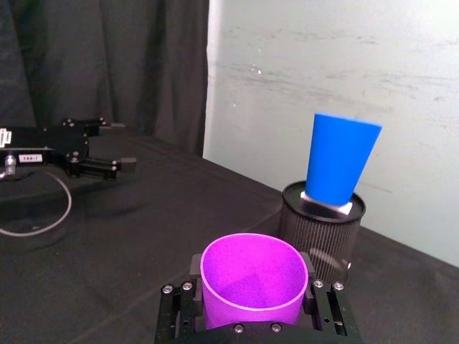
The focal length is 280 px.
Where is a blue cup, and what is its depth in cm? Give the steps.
Pixel: (343, 142)
Endpoints: (331, 205), (348, 118)
Size in the image = √((348 - 331)² + (205 - 118)²) = 89 px
Real size ≈ 8.3 cm
Distance from the camera = focal length · real size / size in the image = 280 · 8.3 / 89 = 26.1 cm
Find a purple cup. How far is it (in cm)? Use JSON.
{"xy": [254, 274], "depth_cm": 16.7}
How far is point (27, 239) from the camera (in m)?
0.344
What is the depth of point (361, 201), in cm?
29.3
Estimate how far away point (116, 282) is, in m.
0.293
